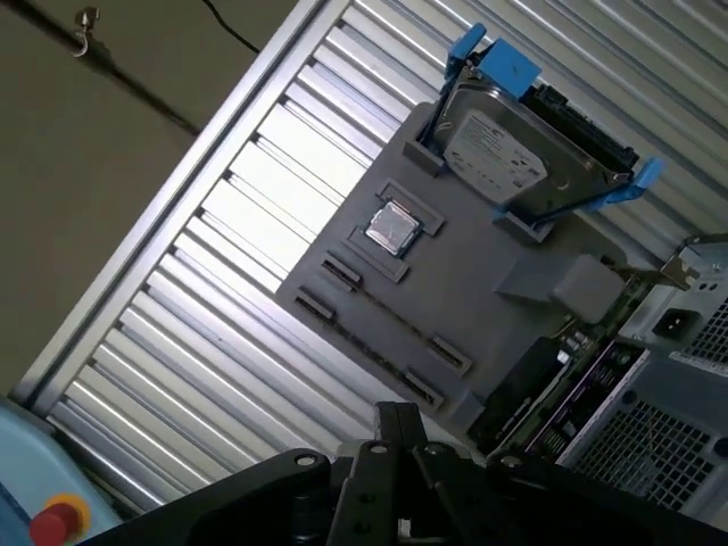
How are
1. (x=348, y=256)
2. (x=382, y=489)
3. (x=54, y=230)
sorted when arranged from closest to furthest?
(x=382, y=489)
(x=348, y=256)
(x=54, y=230)

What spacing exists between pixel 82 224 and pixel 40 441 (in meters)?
0.97

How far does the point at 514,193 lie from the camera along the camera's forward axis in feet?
1.03

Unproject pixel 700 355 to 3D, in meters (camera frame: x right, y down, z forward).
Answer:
(0.223, 0.052, 0.296)

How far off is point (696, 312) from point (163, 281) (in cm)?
41.6

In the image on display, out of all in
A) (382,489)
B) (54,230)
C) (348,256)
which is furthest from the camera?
(54,230)

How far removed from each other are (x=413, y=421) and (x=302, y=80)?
1.047 feet

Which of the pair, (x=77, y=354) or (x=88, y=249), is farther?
(x=88, y=249)

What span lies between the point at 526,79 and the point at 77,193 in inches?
48.82

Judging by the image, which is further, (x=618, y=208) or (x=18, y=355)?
(x=18, y=355)

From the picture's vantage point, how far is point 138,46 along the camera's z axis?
1.13 meters

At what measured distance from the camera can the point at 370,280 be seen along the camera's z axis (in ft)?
1.21

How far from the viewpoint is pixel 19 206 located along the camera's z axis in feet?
3.78

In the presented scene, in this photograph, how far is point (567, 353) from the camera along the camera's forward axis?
30.2 cm

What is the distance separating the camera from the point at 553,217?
1.033ft

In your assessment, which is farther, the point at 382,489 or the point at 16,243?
the point at 16,243

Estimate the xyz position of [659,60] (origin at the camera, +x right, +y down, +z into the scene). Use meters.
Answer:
(0.245, -0.180, 0.369)

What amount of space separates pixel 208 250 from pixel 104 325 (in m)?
0.11

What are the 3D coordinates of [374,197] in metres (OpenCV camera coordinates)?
(0.008, -0.065, 0.366)

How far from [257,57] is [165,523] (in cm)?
37.5

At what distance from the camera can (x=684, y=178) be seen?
371 mm

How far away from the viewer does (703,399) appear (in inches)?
9.89

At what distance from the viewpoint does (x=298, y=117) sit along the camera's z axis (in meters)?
0.38
